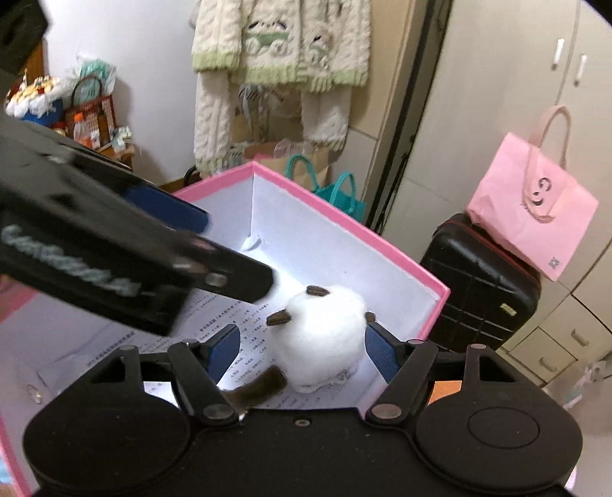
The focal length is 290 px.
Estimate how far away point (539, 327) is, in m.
0.73
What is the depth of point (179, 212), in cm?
15.9
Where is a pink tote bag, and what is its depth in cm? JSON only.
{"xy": [534, 209], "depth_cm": 51.7}
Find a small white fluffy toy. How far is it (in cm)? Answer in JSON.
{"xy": [317, 335], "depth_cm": 19.7}
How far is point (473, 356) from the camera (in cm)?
7.7
